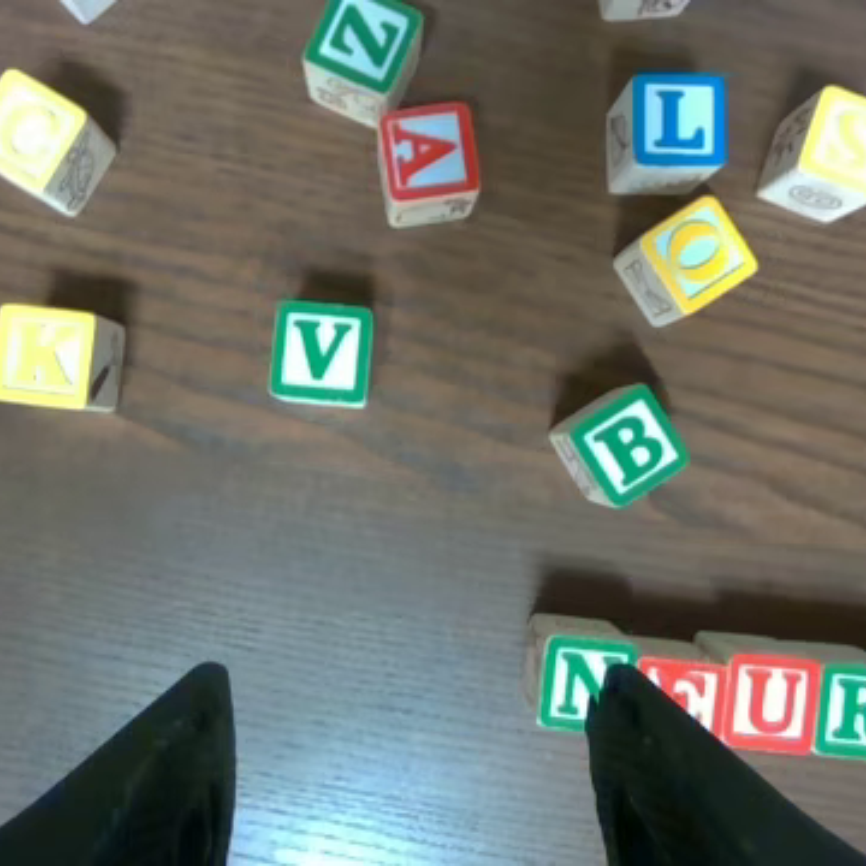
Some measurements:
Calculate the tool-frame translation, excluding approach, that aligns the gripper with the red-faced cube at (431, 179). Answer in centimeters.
Shift 0.8 centimeters right and 3.6 centimeters up.

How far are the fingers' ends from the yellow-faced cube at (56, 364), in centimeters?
It's 18.9 centimeters.

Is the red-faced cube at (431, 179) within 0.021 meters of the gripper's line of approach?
No.

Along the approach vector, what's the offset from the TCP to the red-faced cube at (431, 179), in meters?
Something like 0.185 meters.

